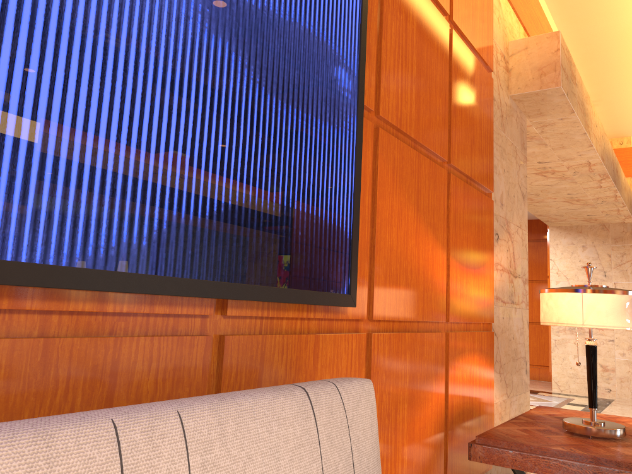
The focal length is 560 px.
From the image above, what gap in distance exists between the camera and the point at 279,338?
1623mm

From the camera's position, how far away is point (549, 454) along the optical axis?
2318mm

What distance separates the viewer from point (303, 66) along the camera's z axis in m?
1.67

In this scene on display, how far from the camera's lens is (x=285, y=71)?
1593 millimetres

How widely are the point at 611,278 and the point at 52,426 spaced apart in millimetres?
9692

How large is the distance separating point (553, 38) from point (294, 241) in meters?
3.25

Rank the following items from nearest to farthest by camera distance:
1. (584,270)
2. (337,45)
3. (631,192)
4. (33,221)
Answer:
(33,221) → (337,45) → (631,192) → (584,270)

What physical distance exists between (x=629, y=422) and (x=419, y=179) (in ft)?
5.98

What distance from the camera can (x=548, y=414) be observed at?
3.15m

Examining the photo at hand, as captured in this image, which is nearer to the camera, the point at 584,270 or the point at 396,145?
the point at 396,145

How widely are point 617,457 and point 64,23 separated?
2.40 m

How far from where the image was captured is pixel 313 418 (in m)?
1.28

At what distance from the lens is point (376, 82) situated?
87.9 inches

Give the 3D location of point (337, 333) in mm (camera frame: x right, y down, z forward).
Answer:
(72, 327, 1912)

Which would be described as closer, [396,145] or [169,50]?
[169,50]

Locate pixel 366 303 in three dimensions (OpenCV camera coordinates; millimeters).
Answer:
(184, 244, 2059)

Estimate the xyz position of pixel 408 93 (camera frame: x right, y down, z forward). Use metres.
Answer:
(0.41, -0.63, 2.44)

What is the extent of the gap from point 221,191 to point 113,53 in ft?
1.31

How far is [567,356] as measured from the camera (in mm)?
9235

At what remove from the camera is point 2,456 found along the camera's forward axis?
0.73 meters

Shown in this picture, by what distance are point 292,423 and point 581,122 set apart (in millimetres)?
4280

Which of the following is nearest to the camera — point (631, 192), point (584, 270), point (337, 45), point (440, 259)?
point (337, 45)

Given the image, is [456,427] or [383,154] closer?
[383,154]
